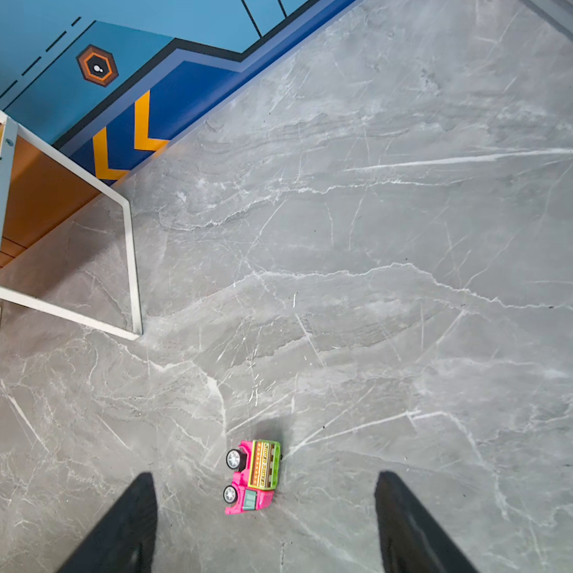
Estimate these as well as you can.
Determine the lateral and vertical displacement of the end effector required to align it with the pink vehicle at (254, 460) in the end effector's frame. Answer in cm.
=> Left 0.5 centimetres, then down 13.3 centimetres.
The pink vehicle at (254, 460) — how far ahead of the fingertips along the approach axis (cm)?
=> ~11.4 centimetres.
